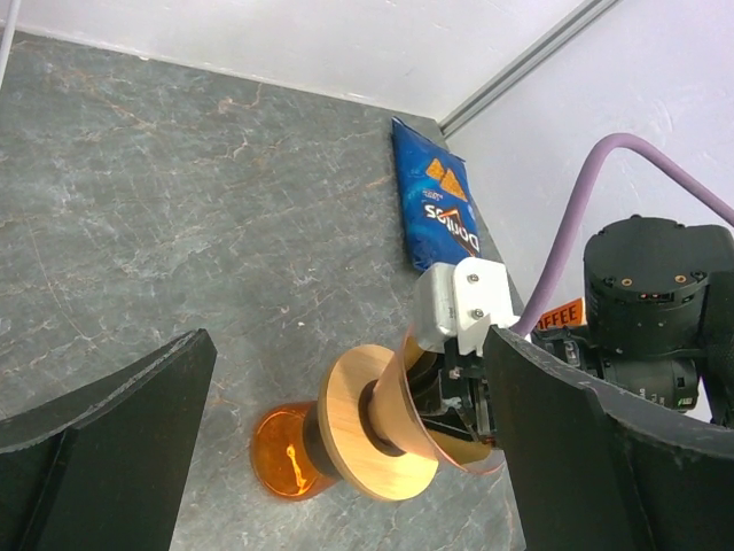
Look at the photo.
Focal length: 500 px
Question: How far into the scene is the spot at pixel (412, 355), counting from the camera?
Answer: about 342 mm

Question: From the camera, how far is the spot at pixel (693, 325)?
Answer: about 246 mm

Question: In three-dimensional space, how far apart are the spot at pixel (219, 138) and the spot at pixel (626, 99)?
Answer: about 648 mm

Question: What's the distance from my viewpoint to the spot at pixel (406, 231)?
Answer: about 739 mm

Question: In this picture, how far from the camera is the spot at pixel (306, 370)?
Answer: about 532 mm

